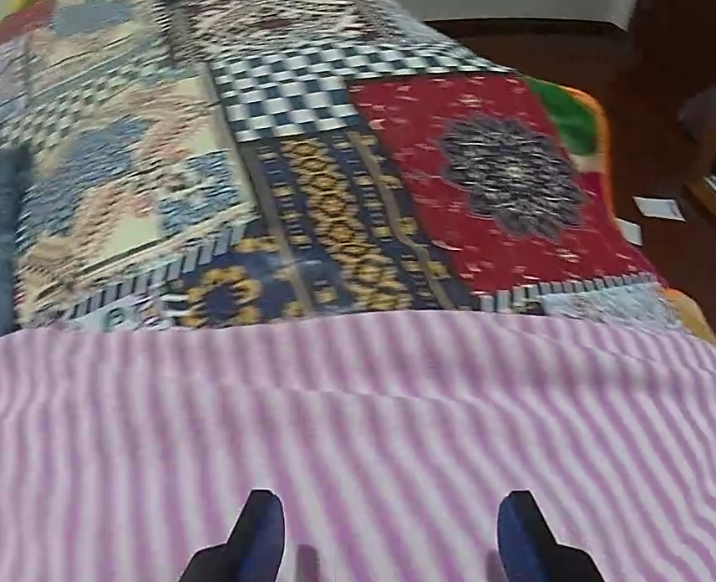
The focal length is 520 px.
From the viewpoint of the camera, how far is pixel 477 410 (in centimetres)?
20.4

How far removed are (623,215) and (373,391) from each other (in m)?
1.19

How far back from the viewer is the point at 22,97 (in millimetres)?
462

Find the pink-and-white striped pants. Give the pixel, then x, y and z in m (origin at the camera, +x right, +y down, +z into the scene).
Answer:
[357, 421], at (-0.001, 0.051, 0.196)

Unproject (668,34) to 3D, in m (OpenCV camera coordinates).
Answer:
(1.262, -1.151, 1.680)

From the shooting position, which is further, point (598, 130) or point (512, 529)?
point (598, 130)

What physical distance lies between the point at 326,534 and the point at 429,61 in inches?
14.85

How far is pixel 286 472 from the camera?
0.18 meters

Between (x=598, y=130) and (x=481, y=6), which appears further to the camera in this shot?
(x=481, y=6)

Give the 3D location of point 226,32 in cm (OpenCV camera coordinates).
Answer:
(-13.5, -26.9, 46.6)

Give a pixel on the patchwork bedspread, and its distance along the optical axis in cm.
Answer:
[306,170], 31.3 cm

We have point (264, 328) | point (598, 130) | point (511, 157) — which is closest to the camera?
point (264, 328)

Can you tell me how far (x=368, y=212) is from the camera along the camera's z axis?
30.2 cm

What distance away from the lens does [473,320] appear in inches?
9.10

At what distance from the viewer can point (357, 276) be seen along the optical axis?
0.27 meters

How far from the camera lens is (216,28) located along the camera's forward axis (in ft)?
1.55

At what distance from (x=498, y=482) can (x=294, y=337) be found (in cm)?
10.6

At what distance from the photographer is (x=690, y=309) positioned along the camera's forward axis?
1.101 ft

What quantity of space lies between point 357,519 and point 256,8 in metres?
0.53
